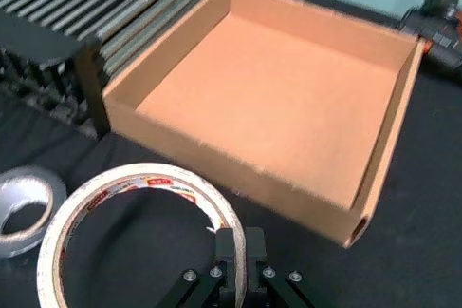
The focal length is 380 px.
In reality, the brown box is 20.2 cm wide.
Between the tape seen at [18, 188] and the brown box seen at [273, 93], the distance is 21.2 cm.
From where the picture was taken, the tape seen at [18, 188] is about 24.3 cm away.
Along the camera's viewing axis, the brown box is 33.3 cm out.
